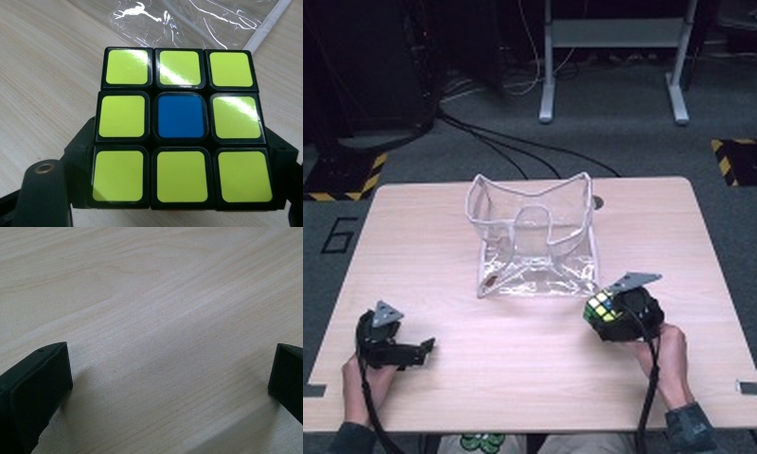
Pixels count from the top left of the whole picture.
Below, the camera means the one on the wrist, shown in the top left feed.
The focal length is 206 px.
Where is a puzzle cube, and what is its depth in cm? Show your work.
Pixel: (181, 127)
Opposite edges: (95, 127), (264, 130)
Span in the image = sqrt((264 - 95)^2 + (130 - 127)^2) = 169 px
Real span ≈ 5.5 cm
Depth = focal length * real span / span in the image = 206 * 5.5 / 169 = 6.7 cm
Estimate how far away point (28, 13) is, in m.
0.223
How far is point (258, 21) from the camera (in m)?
0.212
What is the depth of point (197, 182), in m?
0.058
